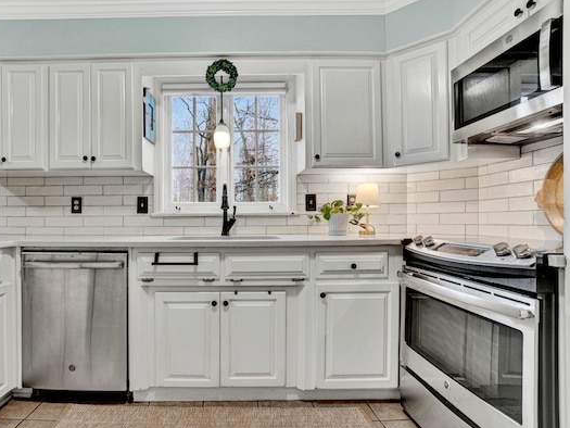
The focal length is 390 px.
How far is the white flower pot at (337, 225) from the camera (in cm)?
251.6
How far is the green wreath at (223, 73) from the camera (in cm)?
238.1
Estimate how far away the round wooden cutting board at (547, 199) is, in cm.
176.4
